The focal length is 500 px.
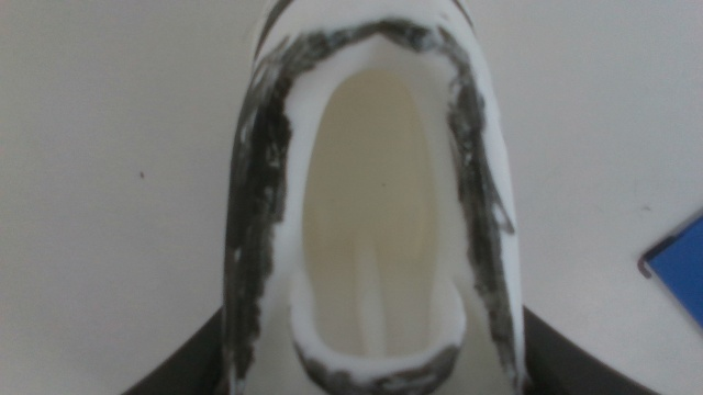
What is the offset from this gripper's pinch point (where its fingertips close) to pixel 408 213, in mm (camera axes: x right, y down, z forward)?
(9, -27, -3)

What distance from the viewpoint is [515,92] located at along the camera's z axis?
0.411 feet

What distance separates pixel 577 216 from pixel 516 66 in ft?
0.144

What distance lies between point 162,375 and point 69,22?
0.088 m

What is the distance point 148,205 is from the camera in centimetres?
13.3

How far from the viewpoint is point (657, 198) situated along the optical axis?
0.133 m

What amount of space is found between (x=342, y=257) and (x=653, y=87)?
8.8 cm

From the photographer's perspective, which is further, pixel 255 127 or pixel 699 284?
pixel 699 284

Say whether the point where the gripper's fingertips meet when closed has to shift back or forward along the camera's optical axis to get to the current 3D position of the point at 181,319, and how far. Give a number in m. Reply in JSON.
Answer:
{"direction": "forward", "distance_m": 0.023}

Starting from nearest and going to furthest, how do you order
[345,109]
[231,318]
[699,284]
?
[231,318], [345,109], [699,284]

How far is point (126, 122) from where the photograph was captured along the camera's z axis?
4.97 inches

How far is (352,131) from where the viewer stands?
0.118 meters

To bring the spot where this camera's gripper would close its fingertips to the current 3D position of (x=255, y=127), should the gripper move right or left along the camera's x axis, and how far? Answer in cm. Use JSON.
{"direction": "left", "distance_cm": 1.9}

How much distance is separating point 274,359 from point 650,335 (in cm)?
12.1

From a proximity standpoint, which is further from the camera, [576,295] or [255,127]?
[576,295]

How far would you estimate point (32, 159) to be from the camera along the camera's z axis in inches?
5.08

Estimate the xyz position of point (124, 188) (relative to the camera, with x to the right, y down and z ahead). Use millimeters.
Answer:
(-59, -3, 131)

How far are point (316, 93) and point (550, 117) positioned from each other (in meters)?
0.071

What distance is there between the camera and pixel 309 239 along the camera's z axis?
0.370 ft

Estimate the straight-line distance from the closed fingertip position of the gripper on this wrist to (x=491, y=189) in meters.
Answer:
0.048

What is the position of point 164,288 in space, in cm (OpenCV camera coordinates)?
(-5.2, 2.5, 14.0)

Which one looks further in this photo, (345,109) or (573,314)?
(573,314)

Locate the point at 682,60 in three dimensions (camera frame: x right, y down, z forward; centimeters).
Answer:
(8.2, -3.4, 12.3)

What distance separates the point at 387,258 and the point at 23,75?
0.100 meters

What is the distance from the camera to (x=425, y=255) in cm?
10.4

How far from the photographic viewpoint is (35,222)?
0.439 ft

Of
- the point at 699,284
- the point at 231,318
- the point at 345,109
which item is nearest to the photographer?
the point at 231,318
